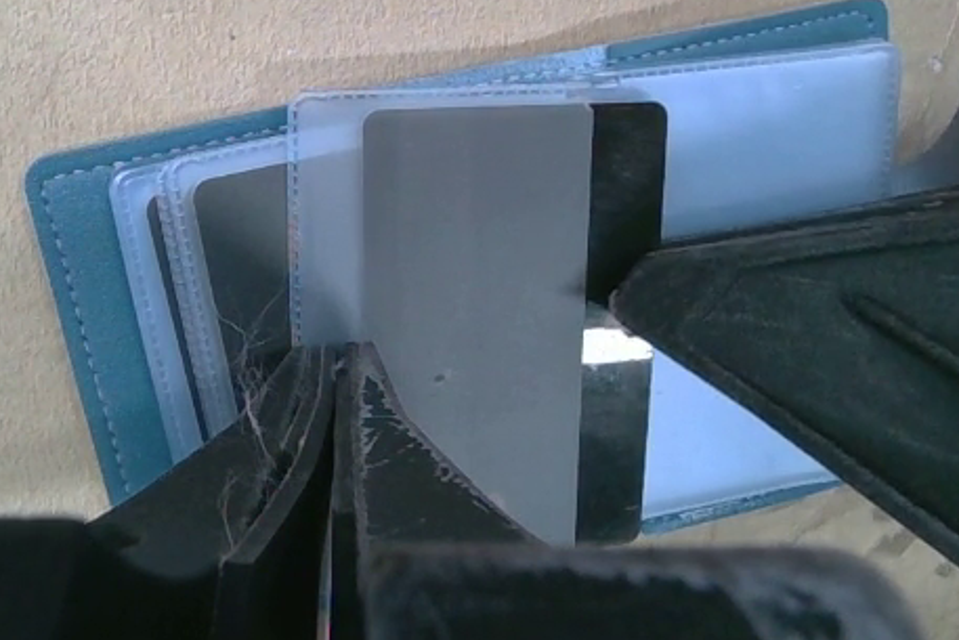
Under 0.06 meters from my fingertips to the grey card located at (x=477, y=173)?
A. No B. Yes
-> B.
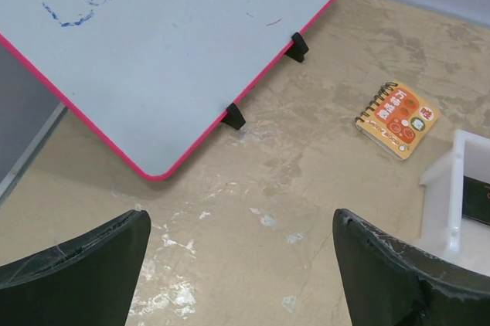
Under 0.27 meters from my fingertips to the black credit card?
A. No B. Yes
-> A.
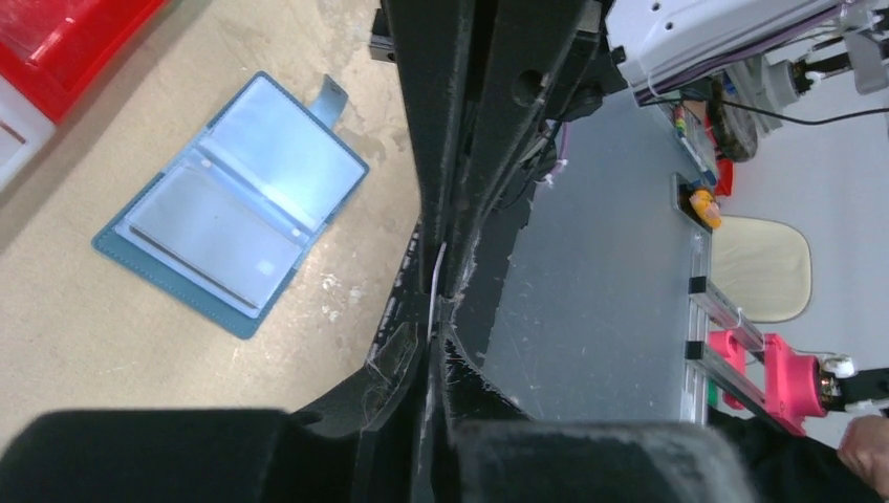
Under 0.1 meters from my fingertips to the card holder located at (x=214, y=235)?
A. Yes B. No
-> B.
